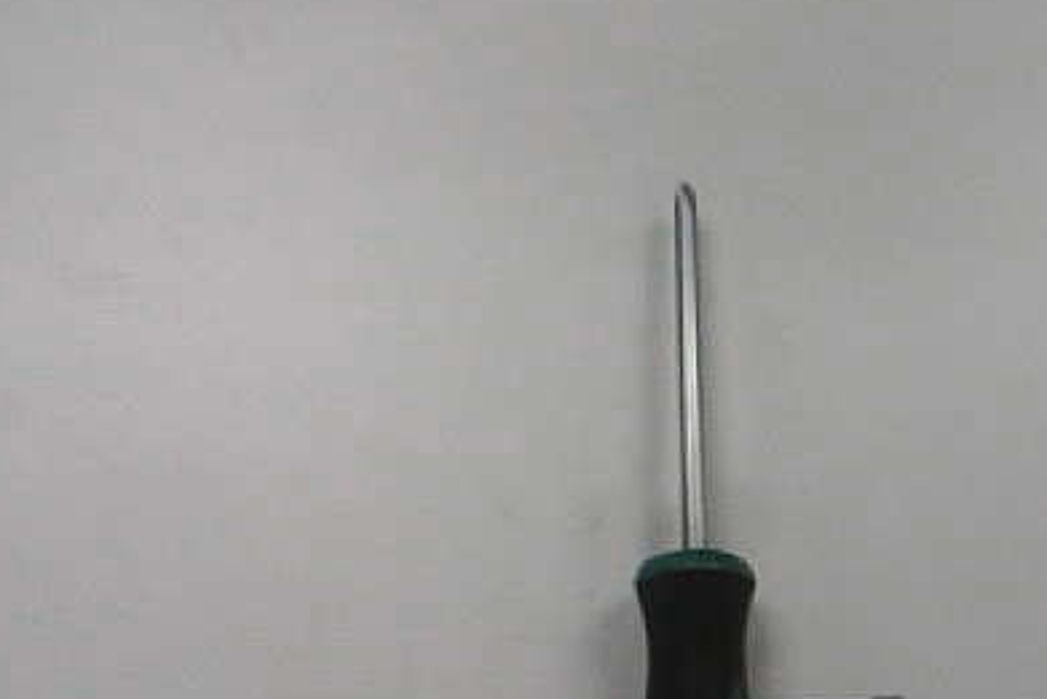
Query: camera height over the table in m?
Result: 0.298 m
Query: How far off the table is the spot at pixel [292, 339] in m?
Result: 0.000 m
